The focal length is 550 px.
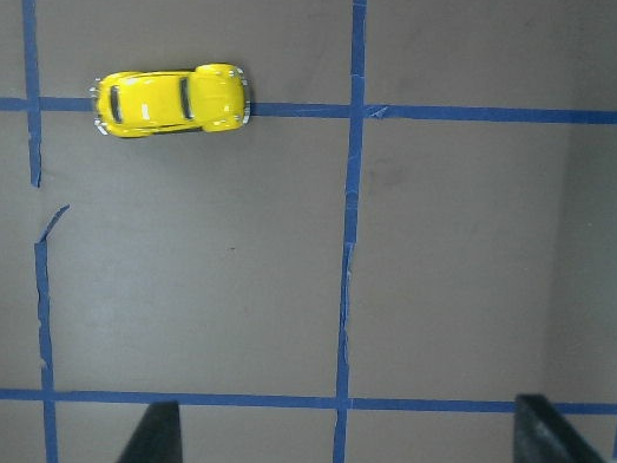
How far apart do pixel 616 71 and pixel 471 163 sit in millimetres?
126

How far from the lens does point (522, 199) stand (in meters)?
0.427

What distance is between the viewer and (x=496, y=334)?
452 mm

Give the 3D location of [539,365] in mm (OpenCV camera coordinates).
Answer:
(192, 111, 458)

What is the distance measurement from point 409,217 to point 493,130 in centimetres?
9.2

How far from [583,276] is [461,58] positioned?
201mm

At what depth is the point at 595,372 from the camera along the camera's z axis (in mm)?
459

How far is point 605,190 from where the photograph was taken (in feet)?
1.394

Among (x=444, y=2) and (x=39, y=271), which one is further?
(x=39, y=271)

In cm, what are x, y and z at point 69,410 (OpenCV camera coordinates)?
(-20.3, 15.2, 46.9)

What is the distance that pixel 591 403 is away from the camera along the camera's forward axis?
465 millimetres

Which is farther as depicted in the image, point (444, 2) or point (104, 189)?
point (104, 189)

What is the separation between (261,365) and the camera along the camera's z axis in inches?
18.07

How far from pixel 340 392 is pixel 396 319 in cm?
7.9

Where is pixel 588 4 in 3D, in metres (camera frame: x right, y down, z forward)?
(0.206, -0.167, 0.394)

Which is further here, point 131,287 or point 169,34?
point 131,287

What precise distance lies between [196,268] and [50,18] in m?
0.218

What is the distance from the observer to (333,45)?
1.316ft

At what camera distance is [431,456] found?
0.477 m

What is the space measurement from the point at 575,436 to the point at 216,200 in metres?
0.340

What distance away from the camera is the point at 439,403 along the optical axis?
18.31 inches
